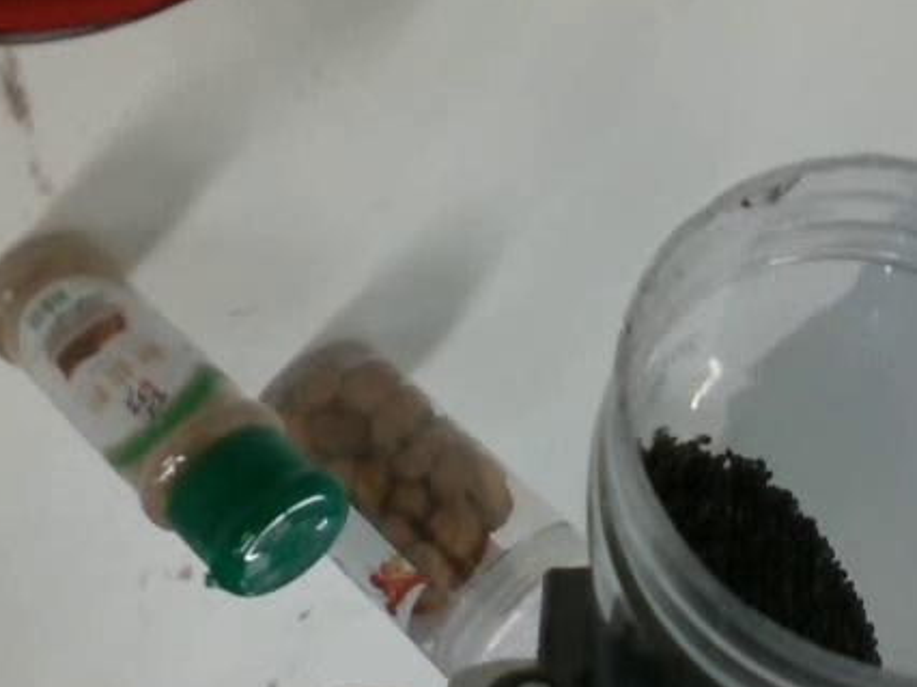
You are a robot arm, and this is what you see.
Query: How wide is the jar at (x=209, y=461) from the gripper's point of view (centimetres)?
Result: 3.2 centimetres
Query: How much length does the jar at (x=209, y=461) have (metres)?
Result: 0.106 metres
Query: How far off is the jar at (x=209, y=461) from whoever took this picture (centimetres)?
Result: 29.2 centimetres
